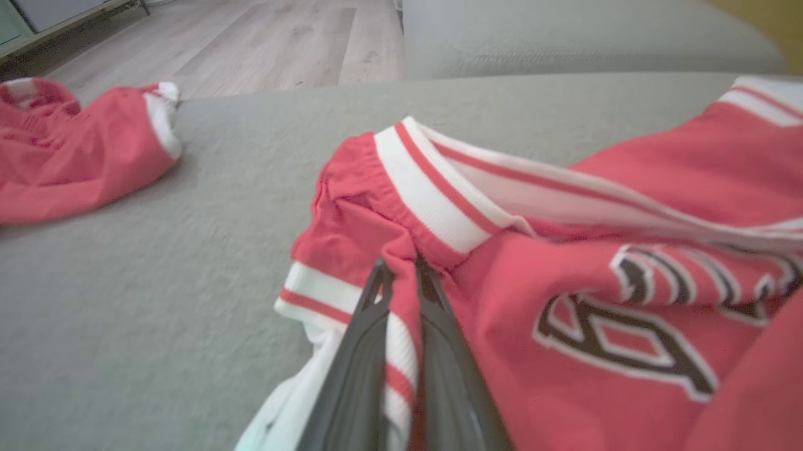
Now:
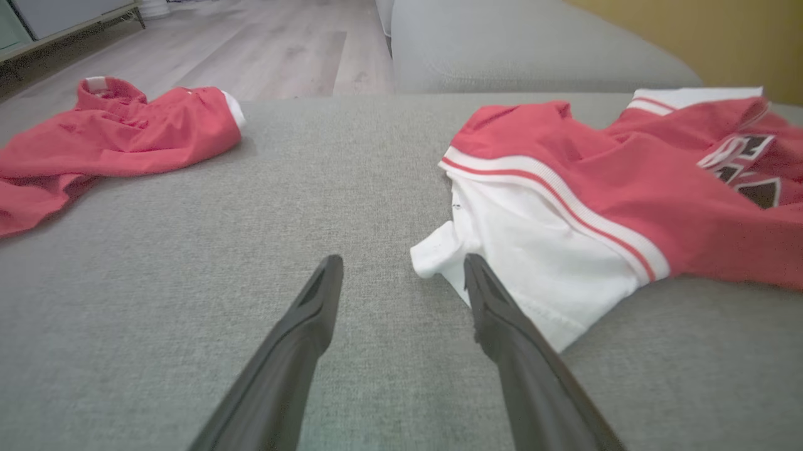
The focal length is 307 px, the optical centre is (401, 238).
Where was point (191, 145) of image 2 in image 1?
[103, 177]
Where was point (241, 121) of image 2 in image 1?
[167, 139]
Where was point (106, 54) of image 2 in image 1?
[110, 44]
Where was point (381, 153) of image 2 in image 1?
hidden
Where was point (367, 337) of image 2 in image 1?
out of view
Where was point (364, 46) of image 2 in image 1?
[374, 22]
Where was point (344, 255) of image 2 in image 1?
hidden
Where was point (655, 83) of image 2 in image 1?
[727, 58]
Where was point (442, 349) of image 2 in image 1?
out of view
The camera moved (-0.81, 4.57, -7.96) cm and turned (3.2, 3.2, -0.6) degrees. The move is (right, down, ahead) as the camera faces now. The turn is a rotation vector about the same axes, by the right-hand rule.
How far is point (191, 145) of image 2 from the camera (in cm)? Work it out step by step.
In image 1: (103, 177)
Lens distortion: too large to triangulate
Depth by eye ≈ 23.0 cm
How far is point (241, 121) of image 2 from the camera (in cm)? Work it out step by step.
In image 1: (167, 139)
Lens distortion: small
With the camera's turn undone = (167, 139) rotated by (-3.2, -3.2, 0.6) degrees = (144, 151)
Shift in x = 144 - 241 = -97 px
Pixels from centre = 144 - 401 = -257 px
Depth = (focal length × move right - pixels from centre × move ahead) / shift = (307 × (-0.81) - (-257) × (-7.96)) / (-97) = (-248.67 - 2045.72) / (-97) = -2294.39 / (-97) = 23.7 cm
